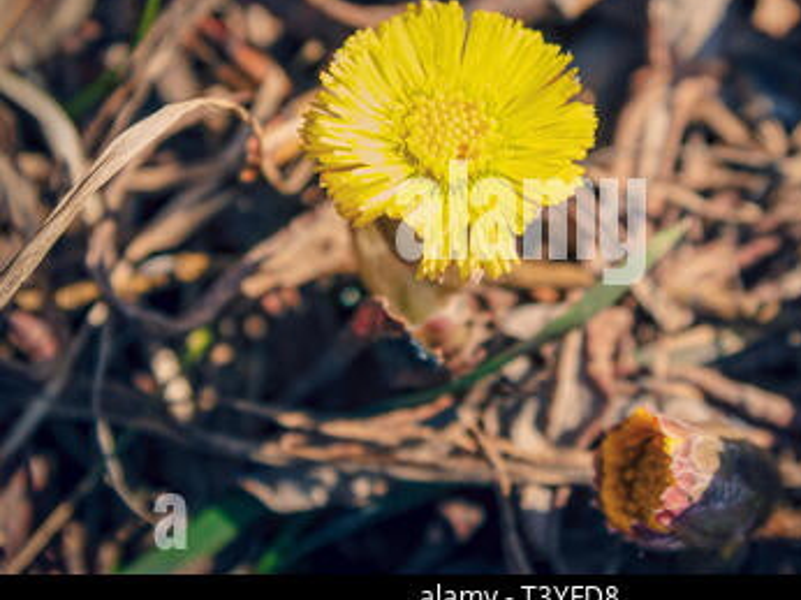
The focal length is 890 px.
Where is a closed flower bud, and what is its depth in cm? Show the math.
Position in the image: (681, 483)
Endpoints: (598, 466), (774, 501)
Span in pixels = √((774 − 598)² + (501 − 466)²) = 179 px
True span ≈ 1.5 cm
Depth = focal length × true span / span in pixels = 890 × 1.5 / 179 = 7.5 cm
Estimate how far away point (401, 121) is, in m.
0.074
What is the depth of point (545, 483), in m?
0.083
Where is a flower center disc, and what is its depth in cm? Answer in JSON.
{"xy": [445, 133], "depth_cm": 7.3}
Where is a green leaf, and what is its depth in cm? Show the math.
Position in the image: (542, 334)
Endpoints: (359, 415), (686, 230)
Span in pixels = √((686 − 359)² + (415 − 230)²) = 376 px
True span ≈ 3.4 cm
Depth = focal length × true span / span in pixels = 890 × 3.4 / 376 = 8.0 cm
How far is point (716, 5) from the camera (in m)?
0.097
